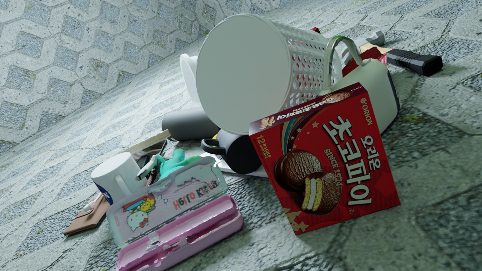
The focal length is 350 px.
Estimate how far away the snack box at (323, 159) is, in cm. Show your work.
Opposite edges: (304, 102), (344, 221)
True span: about 15.0 cm
Span in pixels = sqrt((344 - 304)^2 + (221 - 102)^2) = 126 px
Distance from the camera = focal length * true span / span in pixels = 350 * 15.0 / 126 = 41.7 cm
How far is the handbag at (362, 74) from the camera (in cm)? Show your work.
Opposite edges: (323, 61), (399, 108)
True span: about 14.2 cm
Span in pixels = sqrt((399 - 323)^2 + (108 - 61)^2) = 89 px
Distance from the camera = focal length * true span / span in pixels = 350 * 14.2 / 89 = 55.8 cm
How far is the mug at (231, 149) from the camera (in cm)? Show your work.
Opposite edges: (205, 138), (253, 171)
True span: about 10.4 cm
Span in pixels = sqrt((253 - 205)^2 + (171 - 138)^2) = 58 px
Distance from the camera = focal length * true span / span in pixels = 350 * 10.4 / 58 = 62.8 cm
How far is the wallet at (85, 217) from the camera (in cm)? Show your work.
Opposite edges: (64, 235), (107, 201)
True span: about 11.9 cm
Span in pixels = sqrt((107 - 64)^2 + (235 - 201)^2) = 55 px
Distance from the camera = focal length * true span / span in pixels = 350 * 11.9 / 55 = 75.7 cm
